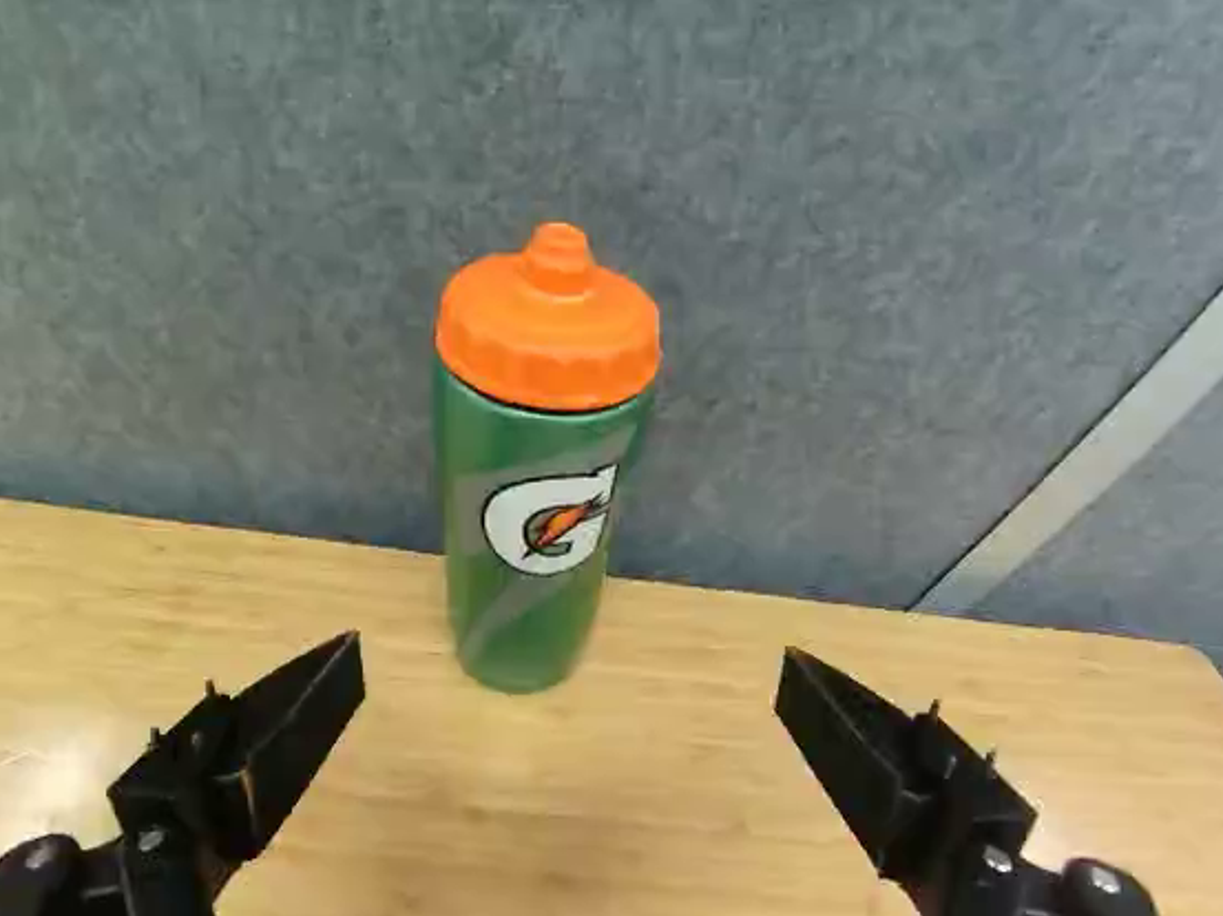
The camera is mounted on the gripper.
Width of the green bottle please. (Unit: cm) 6.6
